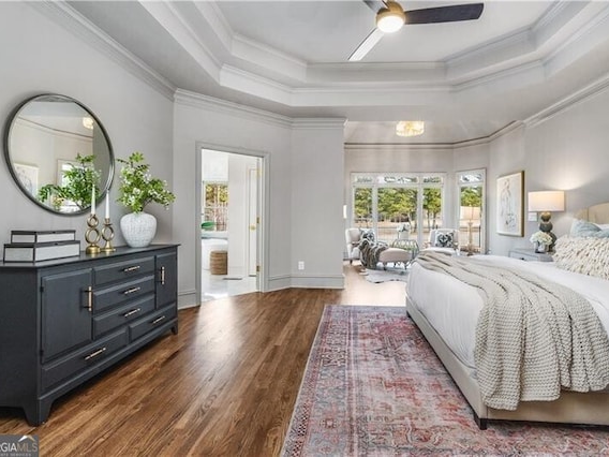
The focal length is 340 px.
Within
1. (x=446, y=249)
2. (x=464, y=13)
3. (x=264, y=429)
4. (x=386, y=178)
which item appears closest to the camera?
(x=264, y=429)

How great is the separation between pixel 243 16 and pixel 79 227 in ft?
8.04

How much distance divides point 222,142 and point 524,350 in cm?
408

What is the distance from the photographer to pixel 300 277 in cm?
539

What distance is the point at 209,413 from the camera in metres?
1.95

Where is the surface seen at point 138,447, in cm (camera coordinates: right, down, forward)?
(-79, 104, 166)

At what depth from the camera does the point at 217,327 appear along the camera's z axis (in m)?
3.49

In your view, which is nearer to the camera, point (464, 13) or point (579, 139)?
point (464, 13)

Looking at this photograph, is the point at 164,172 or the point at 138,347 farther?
the point at 164,172

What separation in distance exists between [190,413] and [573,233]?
3.36 meters

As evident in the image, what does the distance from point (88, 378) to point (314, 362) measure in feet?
4.88

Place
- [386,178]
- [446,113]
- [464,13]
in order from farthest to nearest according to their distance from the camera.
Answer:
[386,178]
[446,113]
[464,13]

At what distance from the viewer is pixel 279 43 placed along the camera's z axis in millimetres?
3899

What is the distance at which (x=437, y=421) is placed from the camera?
1820 millimetres

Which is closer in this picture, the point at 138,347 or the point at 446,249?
the point at 138,347

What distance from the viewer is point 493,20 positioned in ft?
10.9

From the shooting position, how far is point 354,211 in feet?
29.6

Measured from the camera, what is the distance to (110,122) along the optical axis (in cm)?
314

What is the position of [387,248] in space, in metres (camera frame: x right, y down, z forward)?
(1.72, 0.41, 7.05)

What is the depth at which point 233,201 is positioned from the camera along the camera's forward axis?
6.65m

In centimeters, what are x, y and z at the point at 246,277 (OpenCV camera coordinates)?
(-107, 90, 637)

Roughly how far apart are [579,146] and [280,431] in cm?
465

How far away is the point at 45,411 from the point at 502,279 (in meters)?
2.67
